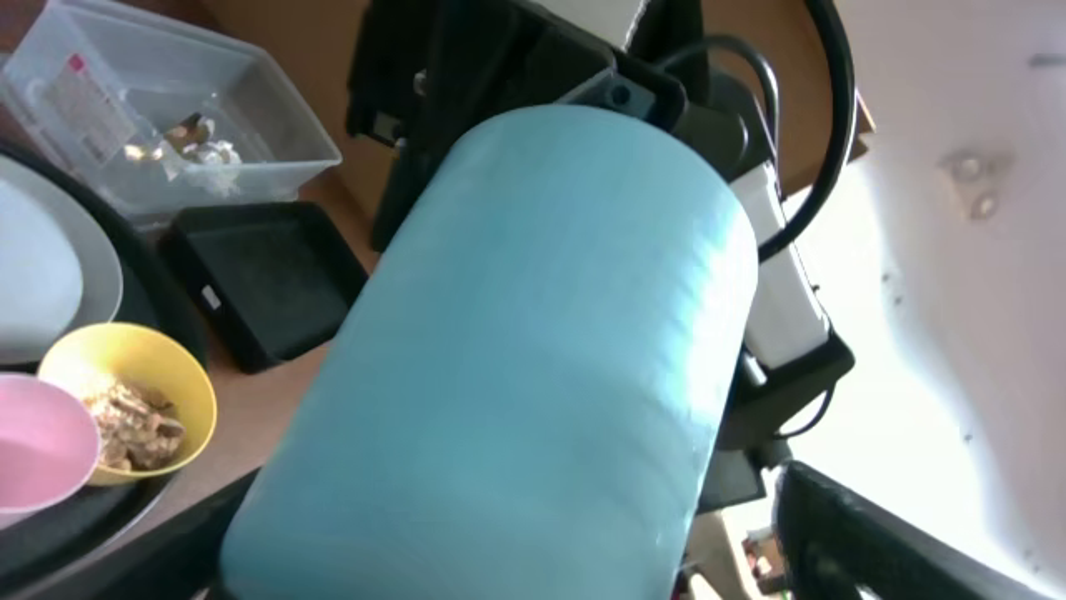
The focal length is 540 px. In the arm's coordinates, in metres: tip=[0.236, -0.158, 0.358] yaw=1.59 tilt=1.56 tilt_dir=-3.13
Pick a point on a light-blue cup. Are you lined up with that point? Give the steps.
Light-blue cup: pixel (502, 367)
Where the gripper would land if it went straight down: below the picture
Error right in the picture: about -0.028 m
Error up in the picture: about -0.007 m, after correcting for the viewing angle (in raw pixels, the point is above the landing spot)
Picture right, in the arm's axes = (cos(yaw), sin(yaw)) = (cos(1.59), sin(1.59)) = (-0.019, 1.000)
Picture up, in the arm's axes = (-sin(yaw), cos(yaw)) = (-1.000, -0.019)
Move = error right * picture right + error up * picture up = -0.028 * (-0.019, 1.000) + (-0.007) * (-1.000, -0.019) = (0.008, -0.028) m
Target = tip + move = (0.236, -0.158) + (0.008, -0.028) = (0.244, -0.186) m
Distance to move = sqrt(0.008^2 + (-0.028)^2) = 0.029 m
Lined up (within 0.02 m)? 0.029 >= 0.02, so no
